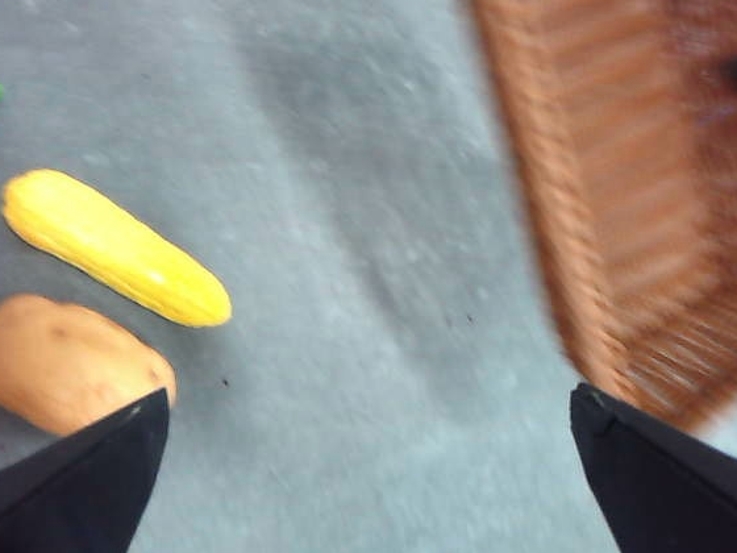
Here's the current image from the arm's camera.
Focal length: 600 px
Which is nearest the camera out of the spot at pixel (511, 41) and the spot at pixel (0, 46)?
the spot at pixel (511, 41)

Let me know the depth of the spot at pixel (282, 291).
41.6 cm

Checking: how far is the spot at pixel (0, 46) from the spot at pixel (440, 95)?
38.8 cm

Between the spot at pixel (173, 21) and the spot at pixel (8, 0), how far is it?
11.6 cm

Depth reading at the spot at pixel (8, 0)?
42.3 cm

